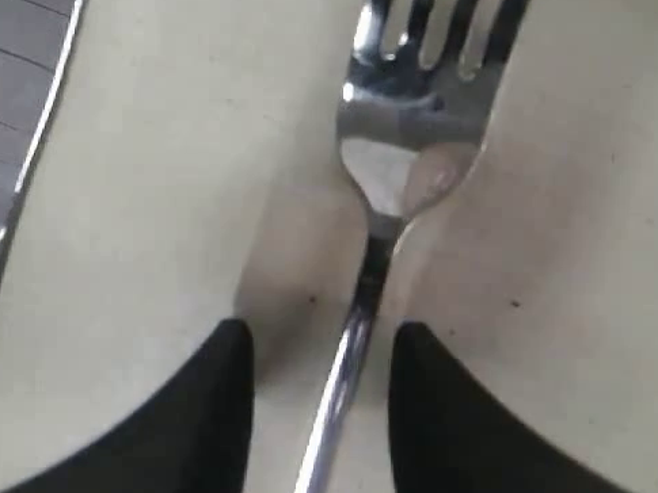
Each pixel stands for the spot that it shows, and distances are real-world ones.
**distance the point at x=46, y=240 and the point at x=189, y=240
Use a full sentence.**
Measured in 3D, the distance from the point at x=46, y=240 to the point at x=189, y=240 is 0.03 meters.

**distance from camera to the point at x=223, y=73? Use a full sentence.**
The depth of the point at x=223, y=73 is 0.12 meters.

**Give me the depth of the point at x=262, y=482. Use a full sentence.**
The camera sees the point at x=262, y=482 at a depth of 0.14 meters.

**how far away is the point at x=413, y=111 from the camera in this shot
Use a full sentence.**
Seen from the camera, the point at x=413, y=111 lies at a depth of 0.12 meters.

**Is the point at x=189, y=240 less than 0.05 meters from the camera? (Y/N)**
N

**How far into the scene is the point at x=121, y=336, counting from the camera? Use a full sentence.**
The image puts the point at x=121, y=336 at a depth of 0.13 meters.

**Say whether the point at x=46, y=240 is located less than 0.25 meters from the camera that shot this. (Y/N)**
Y

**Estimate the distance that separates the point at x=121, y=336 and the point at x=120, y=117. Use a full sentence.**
distance from the point at x=121, y=336 to the point at x=120, y=117 is roughly 0.04 meters

